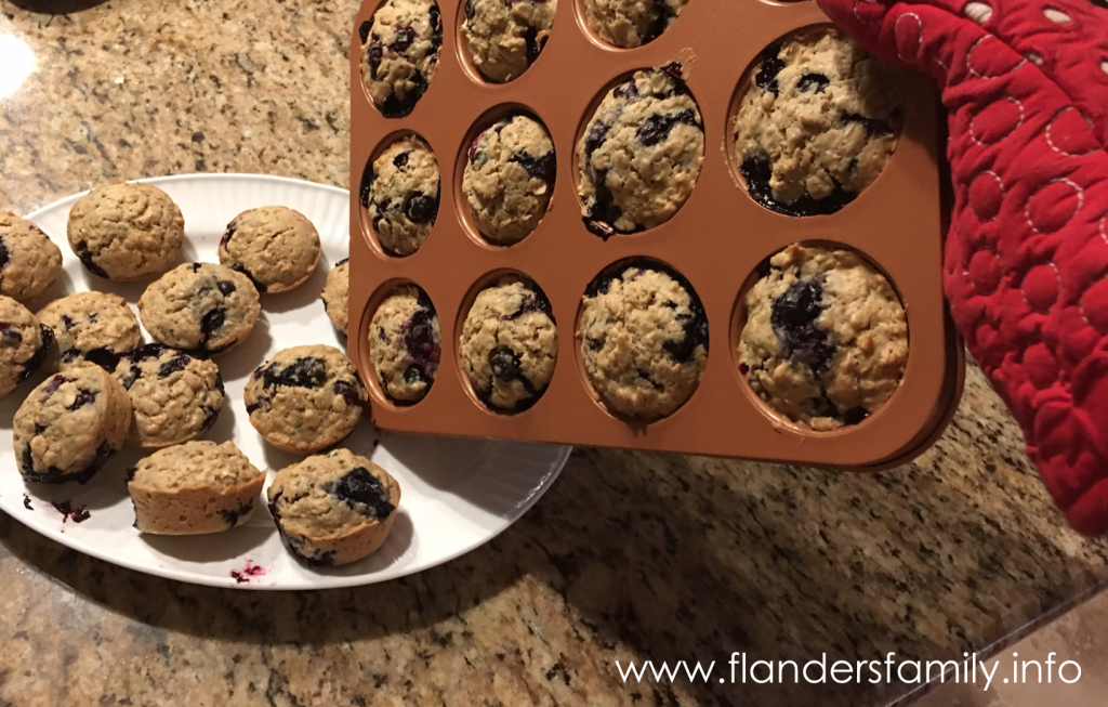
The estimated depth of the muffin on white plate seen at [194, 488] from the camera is 17.1 inches.
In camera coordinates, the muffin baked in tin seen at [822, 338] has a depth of 12.7 inches.
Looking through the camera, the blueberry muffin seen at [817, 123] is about 12.8 inches away.
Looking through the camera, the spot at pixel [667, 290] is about 14.6 inches away.
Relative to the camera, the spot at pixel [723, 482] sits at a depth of 20.3 inches.
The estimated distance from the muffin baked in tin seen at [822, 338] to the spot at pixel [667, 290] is 2.9 inches.
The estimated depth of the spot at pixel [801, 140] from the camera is 13.0 inches.
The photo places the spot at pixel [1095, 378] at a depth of 9.8 inches.
